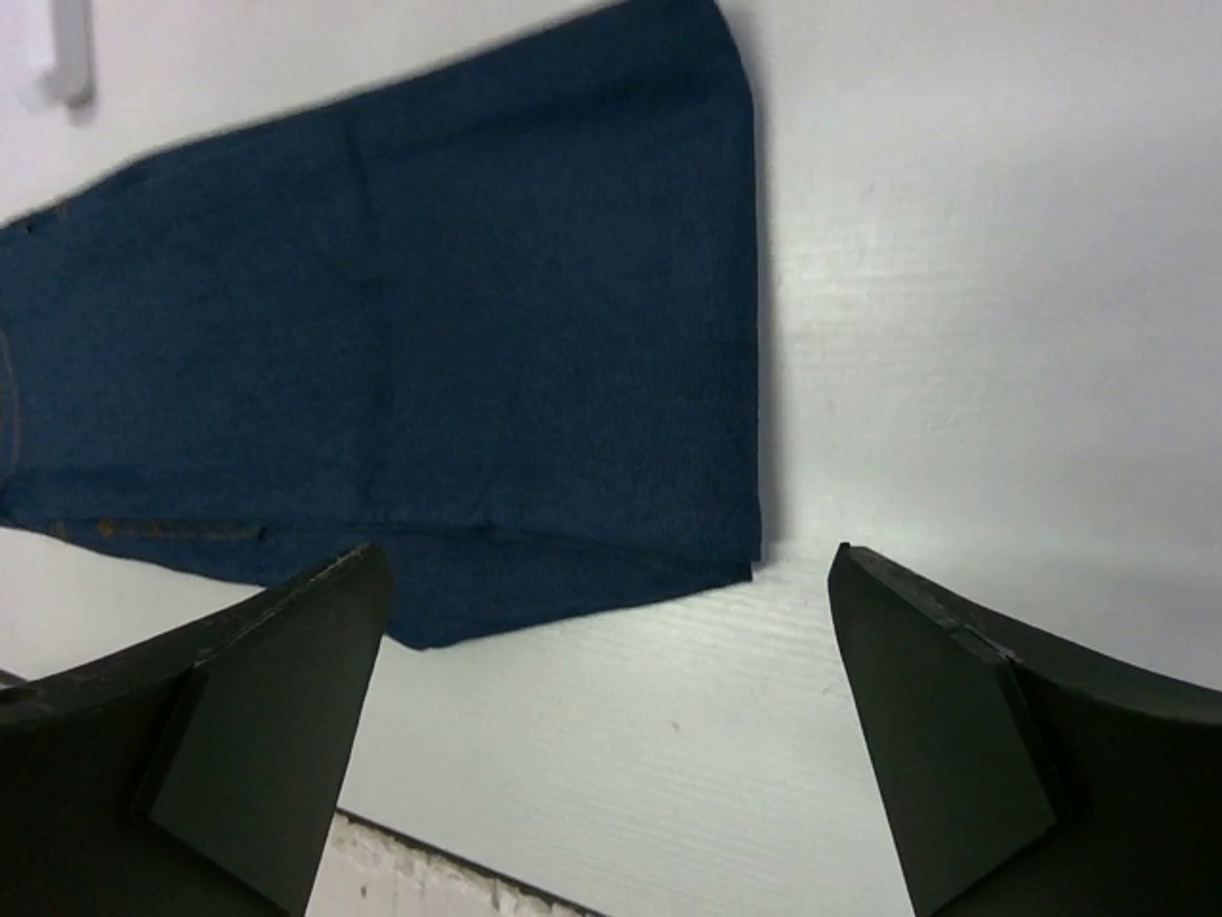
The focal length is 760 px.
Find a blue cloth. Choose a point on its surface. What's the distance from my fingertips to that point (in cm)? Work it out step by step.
Where the fingertips would meet: at (604, 561), depth ~ 14.9 cm
Blue cloth: at (430, 316), depth ~ 32.2 cm
Forward = object depth - fingertip depth = 32.2 - 14.9 = 17.3 cm
Right of the fingertips ~ -7.4 cm
Down from the fingertips ~ -8.0 cm
Total distance = sqrt(forward**2 + right**2 + down**2) = sqrt(17.3**2 + (-7.4)**2 + (-8.0)**2) = 20.4 cm
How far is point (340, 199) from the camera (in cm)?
33.1
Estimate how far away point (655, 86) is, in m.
0.27
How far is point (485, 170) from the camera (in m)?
0.30
